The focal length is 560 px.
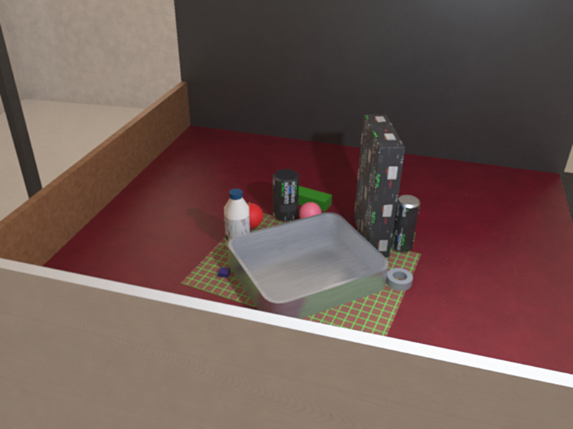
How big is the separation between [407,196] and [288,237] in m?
0.299

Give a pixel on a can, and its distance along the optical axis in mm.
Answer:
[285, 194], 1403 mm

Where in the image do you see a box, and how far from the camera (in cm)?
(378, 181), 121.2 cm

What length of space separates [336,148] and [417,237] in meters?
0.526

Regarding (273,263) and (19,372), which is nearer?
(19,372)

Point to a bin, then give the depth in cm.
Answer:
(306,265), 129.2 cm

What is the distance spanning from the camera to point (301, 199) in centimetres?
151.2

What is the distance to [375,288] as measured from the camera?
1.211 metres

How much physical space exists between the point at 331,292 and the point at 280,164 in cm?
66.0

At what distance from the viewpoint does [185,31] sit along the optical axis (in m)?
1.779

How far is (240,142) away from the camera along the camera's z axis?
1844mm

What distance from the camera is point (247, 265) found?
1289 millimetres

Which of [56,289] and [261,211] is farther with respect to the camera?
[261,211]

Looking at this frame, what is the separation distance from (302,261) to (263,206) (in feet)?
0.860

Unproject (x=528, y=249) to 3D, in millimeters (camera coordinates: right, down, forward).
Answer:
(588, 84, 1365)

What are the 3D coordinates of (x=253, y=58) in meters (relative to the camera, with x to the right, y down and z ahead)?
(-0.104, -0.491, 1.765)

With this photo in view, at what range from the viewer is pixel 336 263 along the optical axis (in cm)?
130.0

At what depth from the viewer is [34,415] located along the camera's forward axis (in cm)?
106.1

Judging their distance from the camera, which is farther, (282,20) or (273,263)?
(282,20)

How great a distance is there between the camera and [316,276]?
4.132ft
